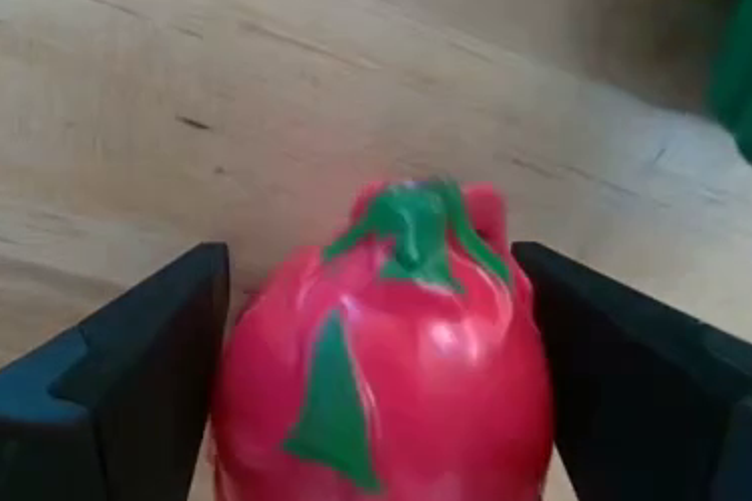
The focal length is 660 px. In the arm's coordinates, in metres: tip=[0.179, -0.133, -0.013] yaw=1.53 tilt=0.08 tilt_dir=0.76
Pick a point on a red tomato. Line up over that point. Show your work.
Red tomato: at (383, 419)
Where the gripper would land: (374, 272)
Gap right in the image ≈ -0.004 m
Gap up in the image ≈ 0.005 m (measured in the arm's xy plane; from this camera angle, the point appears below the landing spot)
Image right, in the arm's axes = (cos(yaw), sin(yaw)) = (cos(1.53), sin(1.53)) = (0.041, 0.999)
Image up, in the arm's axes = (-sin(yaw), cos(yaw)) = (-0.999, 0.041)
Move = gap right × image right + gap up × image up = -0.004 × (0.041, 0.999) + 0.005 × (-0.999, 0.041) = (-0.005, -0.004) m
Target = tip + move = (0.179, -0.133) + (-0.005, -0.004) = (0.174, -0.137) m
Distance to move = √((-0.005)² + (-0.004)²) = 0.006 m
Lined up to begin with (within 0.02 m)? 0.006 < 0.02, so yes
